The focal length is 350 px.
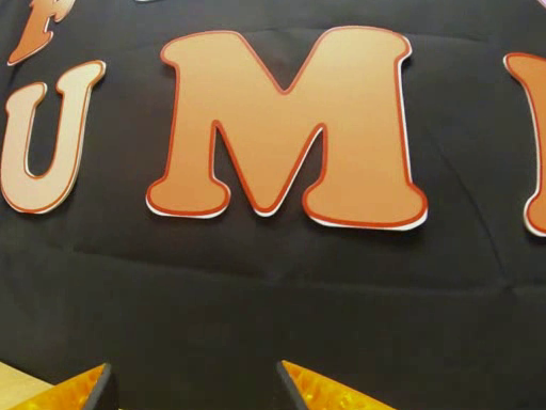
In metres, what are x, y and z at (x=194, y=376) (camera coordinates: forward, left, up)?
(0.413, 0.098, -0.273)

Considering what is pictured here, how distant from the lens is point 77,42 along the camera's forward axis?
1.753ft

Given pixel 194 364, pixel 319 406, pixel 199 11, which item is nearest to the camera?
pixel 319 406

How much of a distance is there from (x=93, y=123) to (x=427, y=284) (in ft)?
1.814

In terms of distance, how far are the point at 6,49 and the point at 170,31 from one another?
543 millimetres

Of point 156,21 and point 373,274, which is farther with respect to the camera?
point 156,21

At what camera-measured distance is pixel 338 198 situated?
0.396m

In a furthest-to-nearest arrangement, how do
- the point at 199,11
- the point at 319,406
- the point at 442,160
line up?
the point at 199,11 > the point at 442,160 > the point at 319,406

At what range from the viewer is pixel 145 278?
438 mm

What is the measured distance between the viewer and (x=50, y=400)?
3.44 inches

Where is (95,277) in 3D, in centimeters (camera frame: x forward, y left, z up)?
(45.4, 26.5, -12.5)

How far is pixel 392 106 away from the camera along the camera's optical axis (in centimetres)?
39.4

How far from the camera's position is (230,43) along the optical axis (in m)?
0.448

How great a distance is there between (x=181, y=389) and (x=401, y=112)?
51.7cm

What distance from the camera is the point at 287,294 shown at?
1.318ft

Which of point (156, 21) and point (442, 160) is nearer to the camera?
point (442, 160)

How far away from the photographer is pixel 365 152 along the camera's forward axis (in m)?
0.395

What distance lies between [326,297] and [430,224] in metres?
0.158

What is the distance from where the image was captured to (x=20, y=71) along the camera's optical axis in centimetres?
56.9

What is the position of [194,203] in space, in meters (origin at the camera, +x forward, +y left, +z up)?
(0.432, 0.101, 0.003)

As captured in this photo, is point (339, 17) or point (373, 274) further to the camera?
point (339, 17)

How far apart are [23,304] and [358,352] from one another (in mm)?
574

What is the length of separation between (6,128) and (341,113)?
2.171ft
